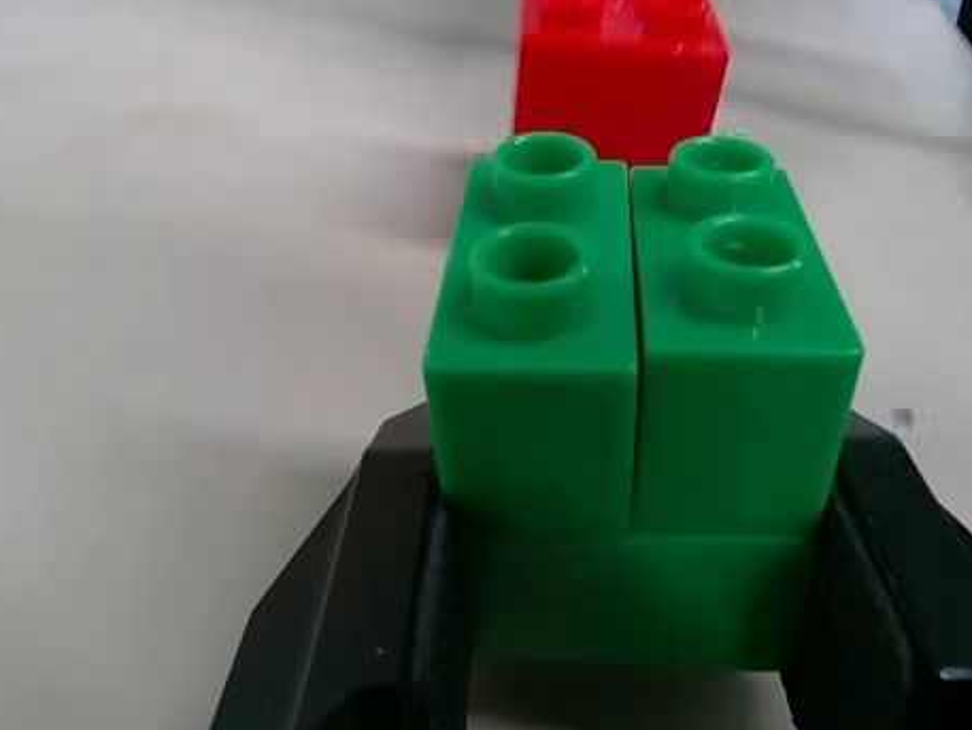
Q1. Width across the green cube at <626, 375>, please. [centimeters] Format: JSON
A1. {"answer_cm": 1.7}

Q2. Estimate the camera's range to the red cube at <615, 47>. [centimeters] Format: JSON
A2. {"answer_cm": 12.0}

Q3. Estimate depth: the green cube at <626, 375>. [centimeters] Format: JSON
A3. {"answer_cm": 6.4}

